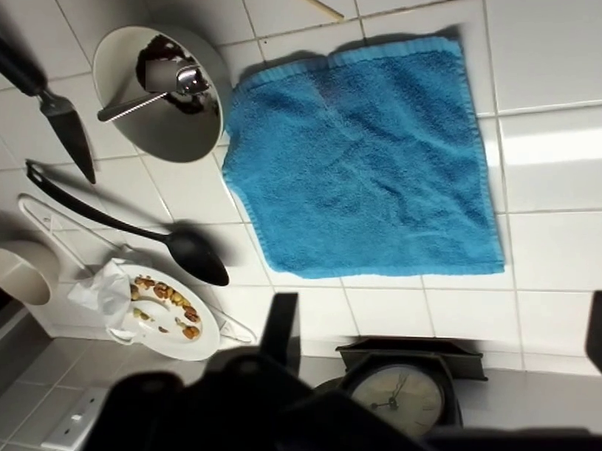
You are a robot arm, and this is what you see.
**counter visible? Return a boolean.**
True

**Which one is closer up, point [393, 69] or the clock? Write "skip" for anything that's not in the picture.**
Point [393, 69]

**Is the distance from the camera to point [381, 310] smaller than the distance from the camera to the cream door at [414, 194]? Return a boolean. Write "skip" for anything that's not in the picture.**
skip

